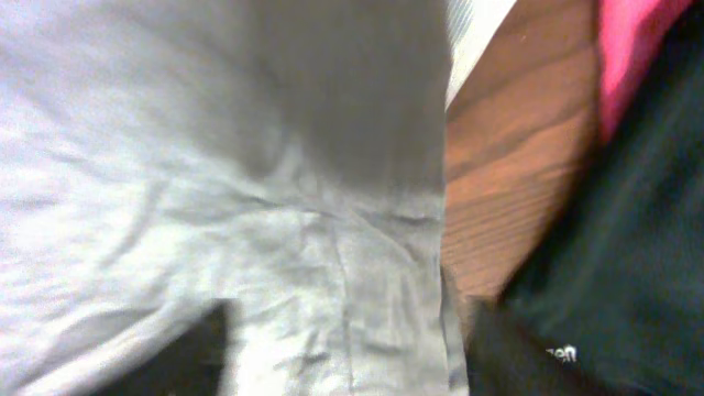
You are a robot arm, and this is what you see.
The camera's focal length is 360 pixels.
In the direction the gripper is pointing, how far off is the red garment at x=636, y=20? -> 8.1 cm
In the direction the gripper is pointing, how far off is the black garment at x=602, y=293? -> 6.2 cm
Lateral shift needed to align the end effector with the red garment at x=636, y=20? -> 11.0 cm right
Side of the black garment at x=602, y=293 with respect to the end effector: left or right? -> Right
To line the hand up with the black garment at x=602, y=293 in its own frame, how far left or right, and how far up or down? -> 11.9 cm right; 3.9 cm down
